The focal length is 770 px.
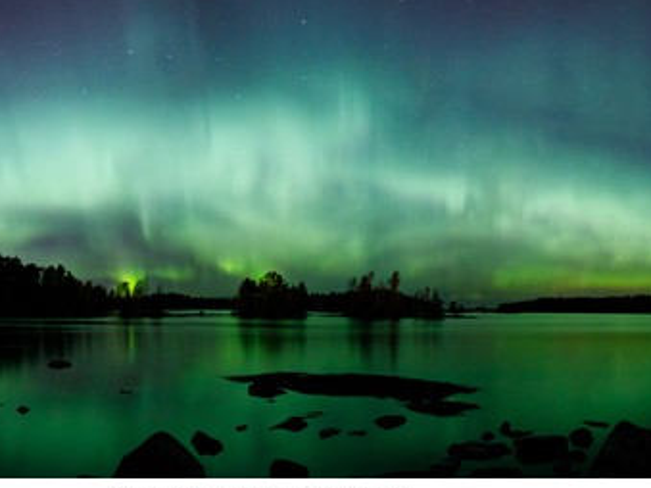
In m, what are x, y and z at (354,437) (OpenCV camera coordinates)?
(0.60, 4.13, 16.63)

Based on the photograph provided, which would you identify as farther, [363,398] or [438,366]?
[438,366]

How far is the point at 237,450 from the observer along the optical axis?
16048 mm

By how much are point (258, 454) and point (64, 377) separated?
1772cm

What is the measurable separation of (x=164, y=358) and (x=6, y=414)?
23.2 metres

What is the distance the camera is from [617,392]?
2902 cm

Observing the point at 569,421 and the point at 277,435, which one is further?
the point at 569,421

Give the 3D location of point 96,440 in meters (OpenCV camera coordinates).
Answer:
(-5.37, 4.63, 17.73)

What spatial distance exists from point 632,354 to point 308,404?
115 feet

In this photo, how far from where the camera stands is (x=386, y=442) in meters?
16.1

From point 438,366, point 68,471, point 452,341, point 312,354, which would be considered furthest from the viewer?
point 452,341

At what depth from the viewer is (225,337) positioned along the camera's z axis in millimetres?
69238

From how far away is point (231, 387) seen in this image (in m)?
27.8

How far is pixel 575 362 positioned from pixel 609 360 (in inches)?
139

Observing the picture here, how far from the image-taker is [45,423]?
19044mm

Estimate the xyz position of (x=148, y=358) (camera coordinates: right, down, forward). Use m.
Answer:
(-10.04, 6.50, 43.12)

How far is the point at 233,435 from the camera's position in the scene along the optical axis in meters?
17.5

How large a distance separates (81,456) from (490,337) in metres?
64.9

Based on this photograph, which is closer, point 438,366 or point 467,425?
point 467,425

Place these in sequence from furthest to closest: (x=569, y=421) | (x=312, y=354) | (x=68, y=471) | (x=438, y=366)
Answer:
(x=312, y=354) > (x=438, y=366) > (x=569, y=421) > (x=68, y=471)

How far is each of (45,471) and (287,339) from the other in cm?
5285

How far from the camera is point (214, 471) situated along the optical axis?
13.9 meters

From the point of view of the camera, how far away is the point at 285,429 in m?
17.6
